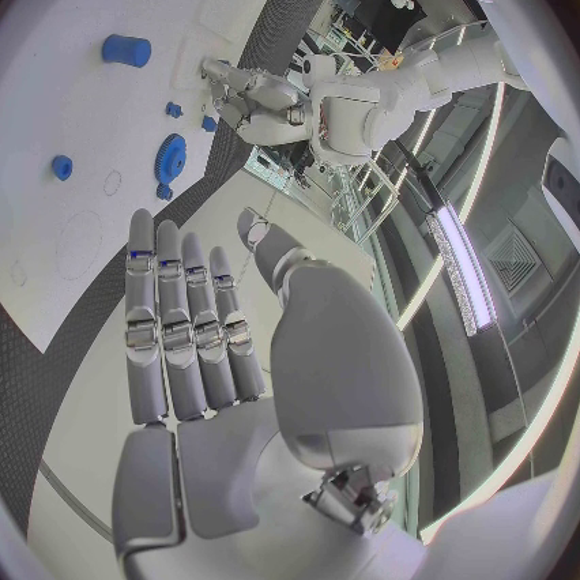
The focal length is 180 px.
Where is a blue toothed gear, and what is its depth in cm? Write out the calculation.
Position in the image: (172, 155)
Endpoints: (170, 135), (170, 181)
Span in the image = 181 − 135 = 46 px
True span ≈ 5.6 cm
Depth = focal length × true span ÷ span in the image = 180 × 5.6 ÷ 46 = 21.9 cm
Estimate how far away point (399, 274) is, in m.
2.305
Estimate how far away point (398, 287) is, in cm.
215.0
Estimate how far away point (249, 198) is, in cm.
137.9
